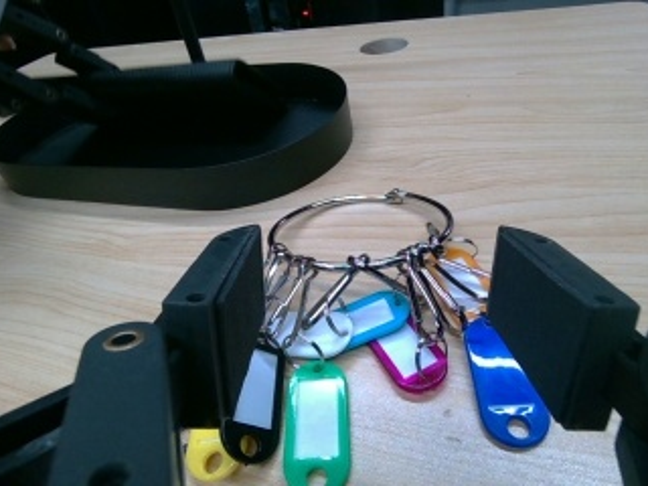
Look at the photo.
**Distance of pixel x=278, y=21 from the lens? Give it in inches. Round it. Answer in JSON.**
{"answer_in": 77}

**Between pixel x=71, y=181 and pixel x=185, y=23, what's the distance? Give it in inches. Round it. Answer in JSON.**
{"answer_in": 6}

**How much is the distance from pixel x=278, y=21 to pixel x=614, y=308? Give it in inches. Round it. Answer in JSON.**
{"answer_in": 85}

